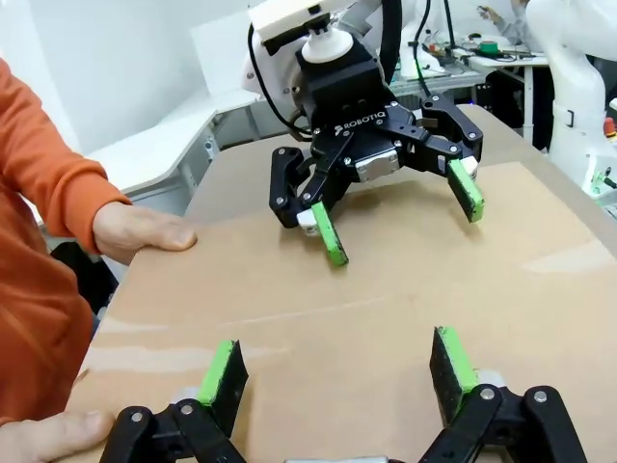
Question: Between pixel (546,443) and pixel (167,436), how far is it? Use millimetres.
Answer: 108

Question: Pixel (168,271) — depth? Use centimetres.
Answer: 24.7

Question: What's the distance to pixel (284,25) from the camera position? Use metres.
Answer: 0.197

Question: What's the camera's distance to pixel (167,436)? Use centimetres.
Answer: 9.0

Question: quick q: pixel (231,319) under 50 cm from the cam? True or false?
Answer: true

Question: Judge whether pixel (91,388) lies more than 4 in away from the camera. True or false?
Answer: true

